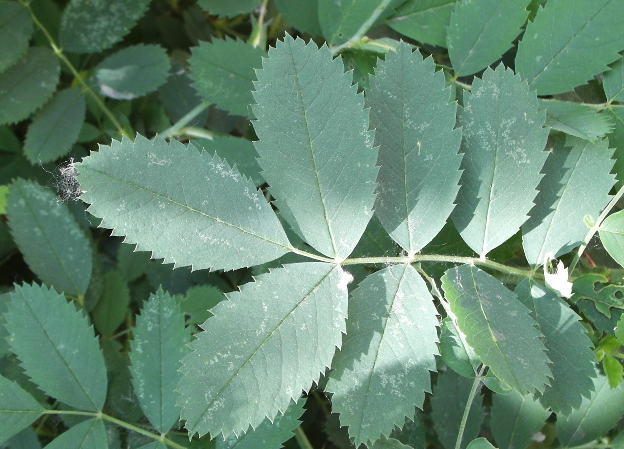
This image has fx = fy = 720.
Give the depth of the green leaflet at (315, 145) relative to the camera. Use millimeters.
123 millimeters
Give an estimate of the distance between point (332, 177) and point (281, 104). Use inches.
0.6 inches
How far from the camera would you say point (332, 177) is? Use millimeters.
124 millimeters
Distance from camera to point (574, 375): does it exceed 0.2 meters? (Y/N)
N
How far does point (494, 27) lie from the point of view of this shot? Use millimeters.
144 millimeters
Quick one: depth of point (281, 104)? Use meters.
0.122 meters
